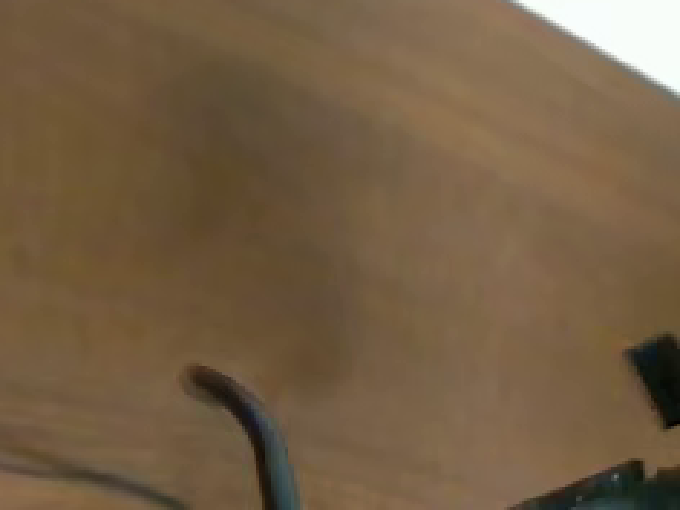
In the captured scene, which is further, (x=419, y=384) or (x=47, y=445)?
(x=419, y=384)

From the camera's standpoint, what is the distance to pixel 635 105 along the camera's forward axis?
0.806 m

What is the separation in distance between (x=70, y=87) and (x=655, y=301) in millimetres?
489

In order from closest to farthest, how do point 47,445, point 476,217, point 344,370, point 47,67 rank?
point 47,445 < point 47,67 < point 344,370 < point 476,217

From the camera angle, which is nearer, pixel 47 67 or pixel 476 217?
pixel 47 67

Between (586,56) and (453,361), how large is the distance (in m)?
0.303

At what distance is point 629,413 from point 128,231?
1.368 feet

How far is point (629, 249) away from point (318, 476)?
1.138 feet

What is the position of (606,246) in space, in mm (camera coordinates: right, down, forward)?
(213, -6, 752)

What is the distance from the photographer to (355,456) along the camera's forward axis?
58.3cm

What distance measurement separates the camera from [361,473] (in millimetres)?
583

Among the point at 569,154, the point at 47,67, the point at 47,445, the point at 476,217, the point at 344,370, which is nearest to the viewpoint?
the point at 47,445

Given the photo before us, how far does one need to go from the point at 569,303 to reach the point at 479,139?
14.2 centimetres

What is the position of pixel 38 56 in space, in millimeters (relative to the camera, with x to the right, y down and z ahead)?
(-168, -110, 533)

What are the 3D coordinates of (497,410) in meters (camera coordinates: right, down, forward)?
(0.111, 0.110, 0.654)

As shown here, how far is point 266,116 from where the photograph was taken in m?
0.606

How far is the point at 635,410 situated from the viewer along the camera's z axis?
728 millimetres

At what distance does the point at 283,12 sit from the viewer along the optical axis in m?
0.631

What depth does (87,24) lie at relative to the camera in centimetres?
55.4

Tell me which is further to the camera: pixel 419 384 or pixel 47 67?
pixel 419 384

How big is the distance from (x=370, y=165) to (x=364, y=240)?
53mm

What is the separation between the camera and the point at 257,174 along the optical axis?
592 mm

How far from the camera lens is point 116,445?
50.5 cm
